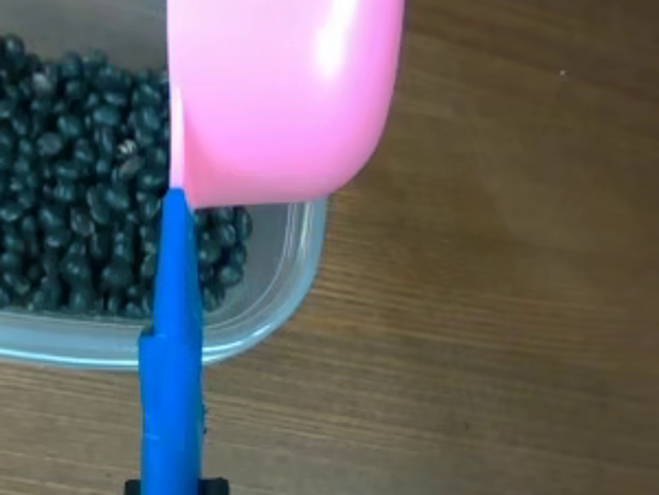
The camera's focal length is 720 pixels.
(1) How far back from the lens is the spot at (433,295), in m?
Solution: 0.325
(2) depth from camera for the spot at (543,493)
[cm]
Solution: 33.6
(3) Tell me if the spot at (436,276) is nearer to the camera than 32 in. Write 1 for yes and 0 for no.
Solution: 1
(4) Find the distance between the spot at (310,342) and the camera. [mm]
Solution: 300
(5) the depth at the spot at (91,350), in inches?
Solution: 7.7
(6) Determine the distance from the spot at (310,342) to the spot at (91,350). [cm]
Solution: 12.0
